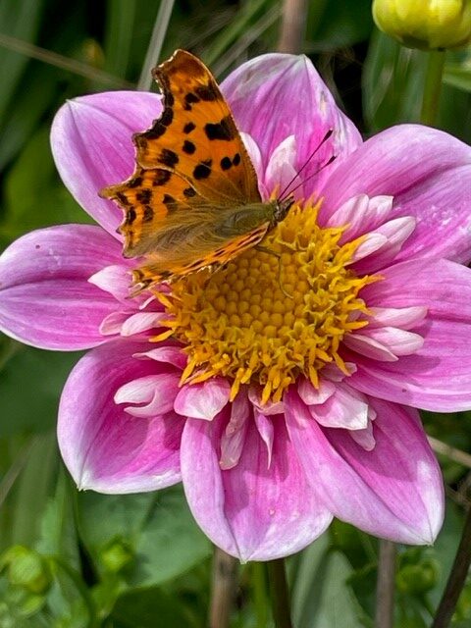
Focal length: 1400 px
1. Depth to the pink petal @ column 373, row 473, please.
Approximately 21.9 cm.
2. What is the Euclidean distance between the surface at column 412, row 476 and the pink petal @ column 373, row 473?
Approximately 0.6 cm.
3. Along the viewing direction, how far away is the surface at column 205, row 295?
Approximately 22.8 cm.
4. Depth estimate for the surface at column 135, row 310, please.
Approximately 22.7 cm.
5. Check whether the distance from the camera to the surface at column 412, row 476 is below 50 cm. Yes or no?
Yes.
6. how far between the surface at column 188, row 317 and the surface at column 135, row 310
Approximately 0.9 cm.
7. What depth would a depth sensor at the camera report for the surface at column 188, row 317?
Approximately 22.5 cm.
